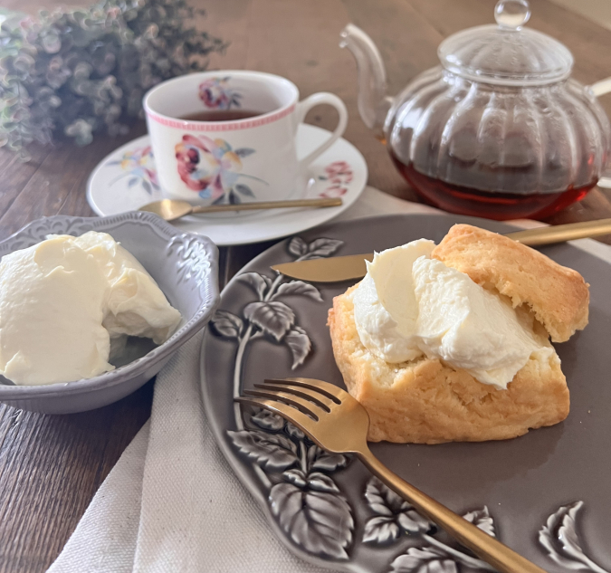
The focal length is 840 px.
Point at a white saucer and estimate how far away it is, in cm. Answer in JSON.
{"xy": [225, 230], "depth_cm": 40.6}
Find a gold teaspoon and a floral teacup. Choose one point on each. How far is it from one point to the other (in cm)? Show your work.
Gold teaspoon: pixel (187, 208), depth ≈ 41.6 cm
Floral teacup: pixel (231, 141), depth ≈ 40.4 cm
Offset across the image ≈ 3.8 cm
Depth offset = 41.6 − 40.4 = 1.2 cm
Total distance = √(offset across the image² + depth offset²) = √(3.8² + 1.2²) = 4.0 cm
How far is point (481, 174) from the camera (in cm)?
40.4
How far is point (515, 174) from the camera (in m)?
0.400
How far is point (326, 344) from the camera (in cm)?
34.7
